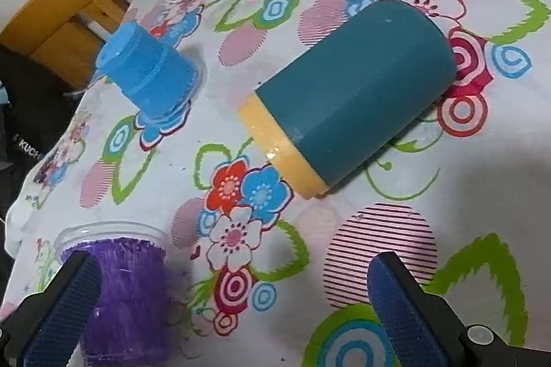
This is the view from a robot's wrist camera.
[request] Measure the width of the blue cup at 151,75 from the image. Report lengths in mm.
[reply] 59 millimetres
[request] Is the blue cup at 151,75 or the purple plastic cup at 128,325 the nearer one?
[reply] the purple plastic cup
[request] Please estimate how far the purple plastic cup at 128,325 lies from the blue cup at 151,75. Report lengths in mm.
[reply] 208 millimetres
